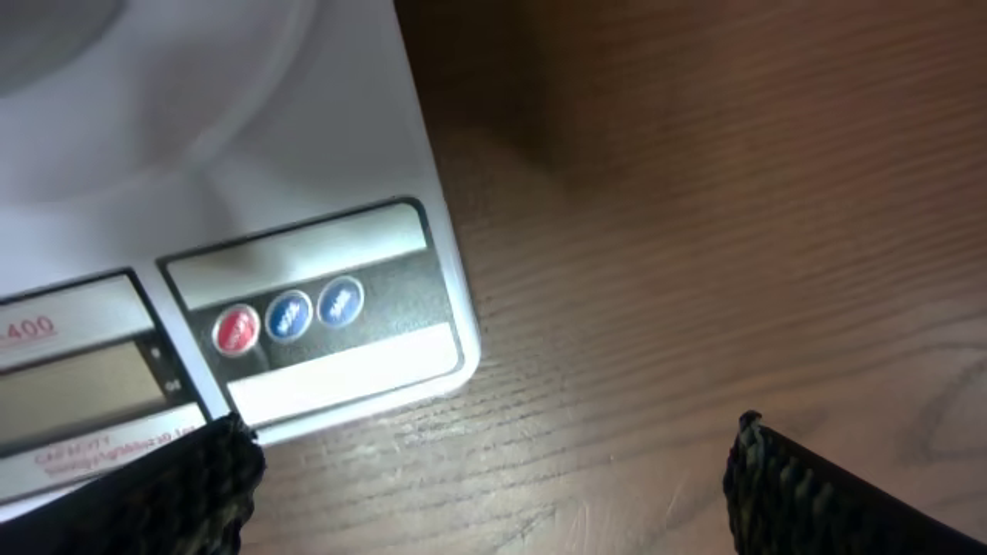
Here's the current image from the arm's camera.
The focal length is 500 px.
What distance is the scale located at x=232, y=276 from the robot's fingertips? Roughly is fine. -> 83 mm from the fingertips.
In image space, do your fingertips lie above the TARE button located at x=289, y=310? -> Nope.
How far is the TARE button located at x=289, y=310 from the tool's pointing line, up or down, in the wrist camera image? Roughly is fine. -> 5 mm up in the wrist view.
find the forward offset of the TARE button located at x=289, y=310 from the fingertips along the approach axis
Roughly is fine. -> 46 mm along the approach axis.
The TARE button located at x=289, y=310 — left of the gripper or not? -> Yep.
